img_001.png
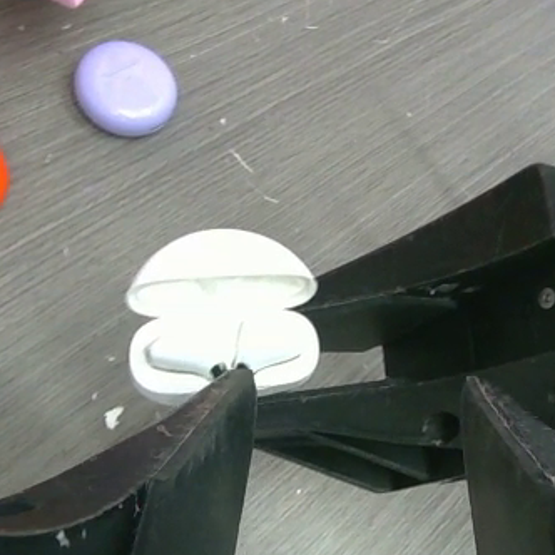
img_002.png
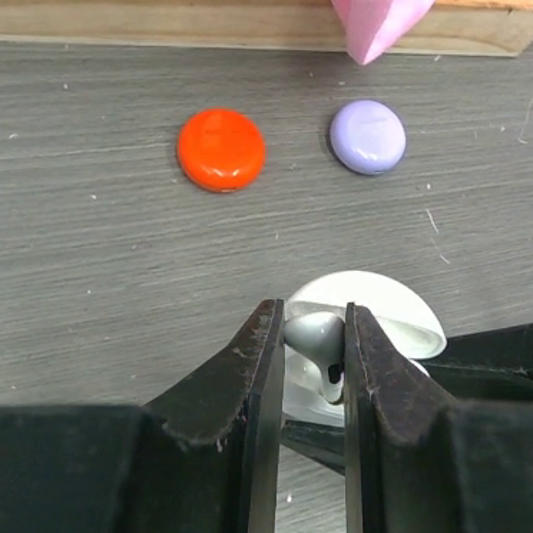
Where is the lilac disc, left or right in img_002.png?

right

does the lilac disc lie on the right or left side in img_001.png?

left

